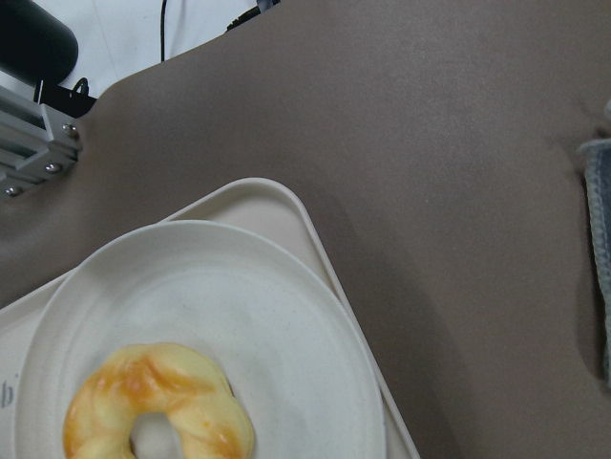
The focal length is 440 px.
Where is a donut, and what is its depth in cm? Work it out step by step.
Pixel: (158, 406)
Edge pixels: (72, 401), (237, 401)
Span in the image = 237 − 72 = 165 px
Real span ≈ 8.2 cm
Distance from the camera = focal length × real span / span in the image = 440 × 8.2 / 165 = 21.9 cm
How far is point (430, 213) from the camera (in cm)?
22.4
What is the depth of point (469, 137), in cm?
22.5
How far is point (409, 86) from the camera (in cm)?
23.7
